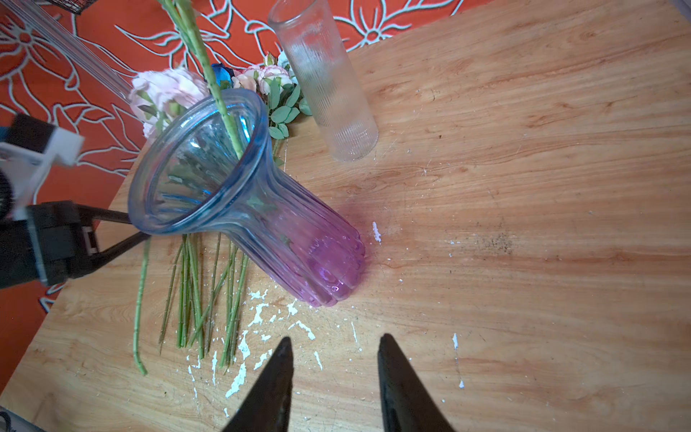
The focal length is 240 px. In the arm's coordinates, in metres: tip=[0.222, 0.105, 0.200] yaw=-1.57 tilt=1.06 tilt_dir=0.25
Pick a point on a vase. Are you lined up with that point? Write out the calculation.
Vase: pixel (195, 191)
Where the gripper would land if lowered straight down: (408, 355)
Error right in the image ~ -0.110 m
Error up in the image ~ 0.097 m
Image right, in the arm's axes = (cos(yaw), sin(yaw)) = (cos(-1.57), sin(-1.57)) = (0.001, -1.000)
Image up, in the arm's axes = (-sin(yaw), cos(yaw)) = (1.000, 0.001)
Move = error right * image right + error up * image up = -0.110 * (0.001, -1.000) + 0.097 * (1.000, 0.001) = (0.097, 0.110) m
Goal = tip + move = (0.222, 0.105) + (0.097, 0.110) = (0.319, 0.215) m
Distance to move = sqrt(0.097**2 + 0.110**2) = 0.147 m
Lined up (within 0.02 m)? 0.147 >= 0.02, so no
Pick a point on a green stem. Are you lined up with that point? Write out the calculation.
Green stem: pixel (138, 360)
Where the gripper would land if lowered straight down: (408, 355)
Error right in the image ~ -0.409 m
Error up in the image ~ -0.002 m
Image right, in the arm's axes = (cos(yaw), sin(yaw)) = (cos(-1.57), sin(-1.57)) = (0.001, -1.000)
Image up, in the arm's axes = (-sin(yaw), cos(yaw)) = (1.000, 0.001)
Move = error right * image right + error up * image up = -0.409 * (0.001, -1.000) + (-0.002) * (1.000, 0.001) = (-0.002, 0.409) m
Goal = tip + move = (0.222, 0.105) + (-0.002, 0.409) = (0.220, 0.514) m
Distance to move = sqrt((-0.002)**2 + 0.409**2) = 0.409 m
Lined up (within 0.02 m)? 0.409 >= 0.02, so no
